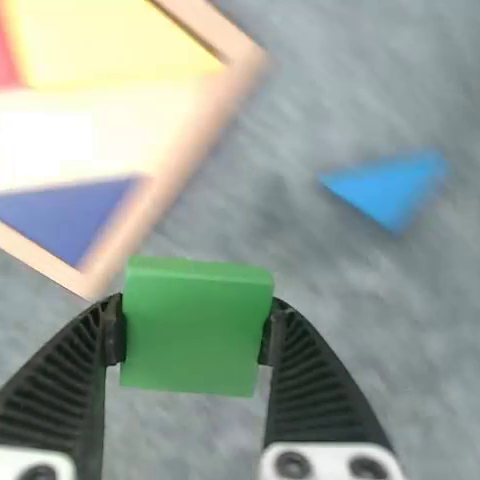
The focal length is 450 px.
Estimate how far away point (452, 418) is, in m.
0.24
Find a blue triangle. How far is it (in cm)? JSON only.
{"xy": [387, 189], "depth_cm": 18.4}
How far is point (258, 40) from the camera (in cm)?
17.1
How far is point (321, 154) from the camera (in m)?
0.19
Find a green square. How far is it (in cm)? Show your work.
Position in the image: (191, 323)
Edge pixels: (127, 320), (260, 333)
Span in pixels = sqrt((260 - 127)**2 + (333 - 320)**2) = 134 px
Physical span ~ 3.7 cm
Depth = focal length * physical span / span in pixels = 450 * 3.7 / 134 = 12.4 cm
